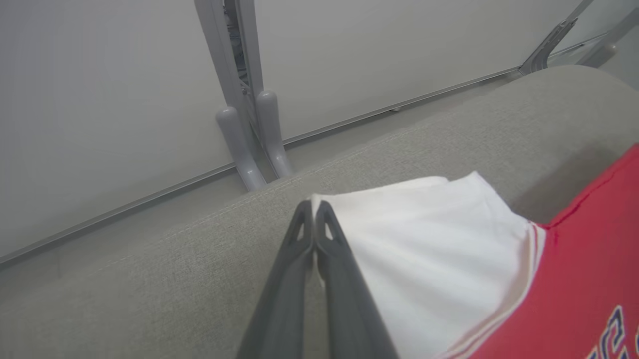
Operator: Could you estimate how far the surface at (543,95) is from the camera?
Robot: 36.4 centimetres
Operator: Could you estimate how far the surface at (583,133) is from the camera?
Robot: 32.4 centimetres
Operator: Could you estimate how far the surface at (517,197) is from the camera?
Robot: 24.8 centimetres
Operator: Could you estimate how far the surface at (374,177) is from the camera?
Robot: 24.8 centimetres
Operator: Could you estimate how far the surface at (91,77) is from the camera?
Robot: 27.7 centimetres
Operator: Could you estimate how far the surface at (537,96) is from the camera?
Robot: 36.0 centimetres
